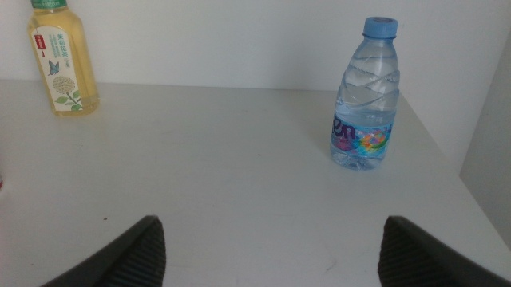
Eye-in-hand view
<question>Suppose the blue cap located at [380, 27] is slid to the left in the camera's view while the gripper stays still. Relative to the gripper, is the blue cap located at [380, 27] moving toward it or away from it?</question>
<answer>toward it</answer>
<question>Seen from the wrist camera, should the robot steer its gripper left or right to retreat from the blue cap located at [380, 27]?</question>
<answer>left</answer>
